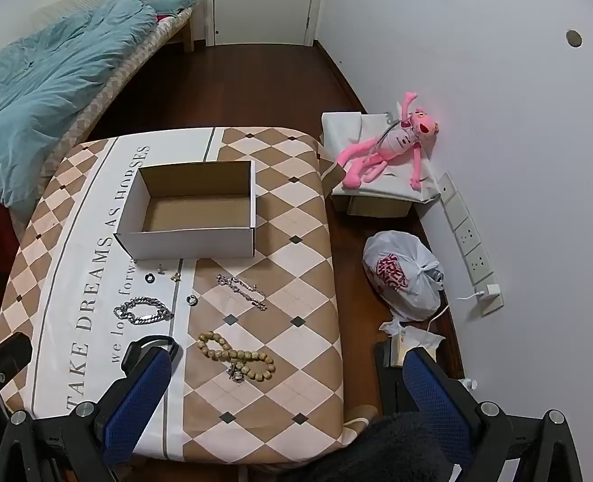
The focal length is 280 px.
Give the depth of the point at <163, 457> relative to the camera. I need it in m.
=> ~0.226 m.
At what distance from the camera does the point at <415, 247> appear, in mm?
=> ~787 mm.
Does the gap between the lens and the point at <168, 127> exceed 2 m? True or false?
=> False.
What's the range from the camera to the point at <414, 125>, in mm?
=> ~792 mm.
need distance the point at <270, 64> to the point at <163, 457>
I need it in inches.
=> ~86.3 in.
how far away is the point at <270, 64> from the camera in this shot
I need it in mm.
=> ~1753 mm.
